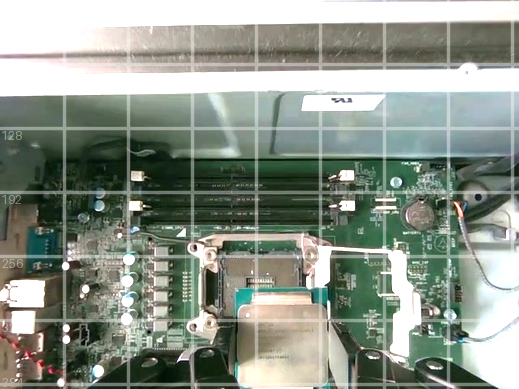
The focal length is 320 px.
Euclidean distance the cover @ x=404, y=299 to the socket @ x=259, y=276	3.7 inches
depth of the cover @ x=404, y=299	7.0 inches
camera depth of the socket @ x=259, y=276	8.9 inches
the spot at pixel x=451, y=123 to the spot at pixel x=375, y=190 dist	3.4 inches
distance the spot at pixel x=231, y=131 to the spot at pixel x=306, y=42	3.5 inches
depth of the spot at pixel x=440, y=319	8.9 inches
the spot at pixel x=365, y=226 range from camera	9.1 inches
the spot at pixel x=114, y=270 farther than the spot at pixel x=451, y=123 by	3.1 inches
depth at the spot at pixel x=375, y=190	9.2 inches
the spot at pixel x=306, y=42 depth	3.3 inches
